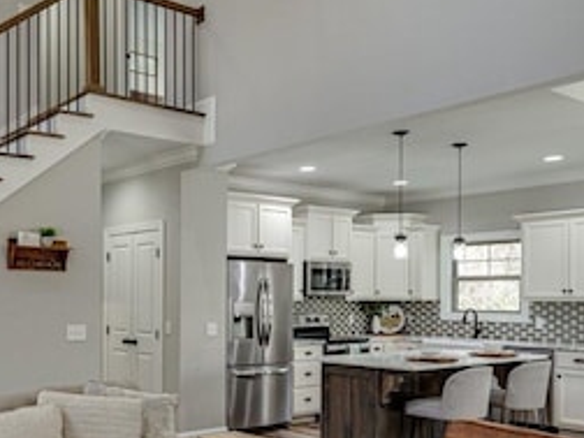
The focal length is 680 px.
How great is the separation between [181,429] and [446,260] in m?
4.67

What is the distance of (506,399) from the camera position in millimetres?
6324

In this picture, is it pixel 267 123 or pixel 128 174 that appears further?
pixel 128 174

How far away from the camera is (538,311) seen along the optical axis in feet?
28.0

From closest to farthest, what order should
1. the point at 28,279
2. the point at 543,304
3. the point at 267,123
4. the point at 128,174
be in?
the point at 28,279
the point at 267,123
the point at 128,174
the point at 543,304

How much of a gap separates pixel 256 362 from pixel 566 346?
11.2 ft

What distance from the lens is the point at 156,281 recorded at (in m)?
6.37

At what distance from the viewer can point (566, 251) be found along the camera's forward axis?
26.5 ft

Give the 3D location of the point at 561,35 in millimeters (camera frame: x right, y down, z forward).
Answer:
(1387, -948, 4224)

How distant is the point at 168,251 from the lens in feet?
20.7

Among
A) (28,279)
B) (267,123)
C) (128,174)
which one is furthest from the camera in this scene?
(128,174)

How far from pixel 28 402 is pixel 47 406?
8.2 inches

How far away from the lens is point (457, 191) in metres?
9.34

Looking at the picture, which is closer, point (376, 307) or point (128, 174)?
point (128, 174)

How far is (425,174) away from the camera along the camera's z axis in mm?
8295

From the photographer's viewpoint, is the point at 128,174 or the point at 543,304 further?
the point at 543,304

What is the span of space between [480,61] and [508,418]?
412 cm

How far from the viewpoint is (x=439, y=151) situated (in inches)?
272

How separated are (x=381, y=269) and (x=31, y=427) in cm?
666

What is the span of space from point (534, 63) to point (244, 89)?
240cm

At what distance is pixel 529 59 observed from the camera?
4.31 metres

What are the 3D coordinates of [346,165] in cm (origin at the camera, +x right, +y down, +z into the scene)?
(49, -51, 738)

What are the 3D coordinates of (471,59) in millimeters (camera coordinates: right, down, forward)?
(1015, -925, 4565)
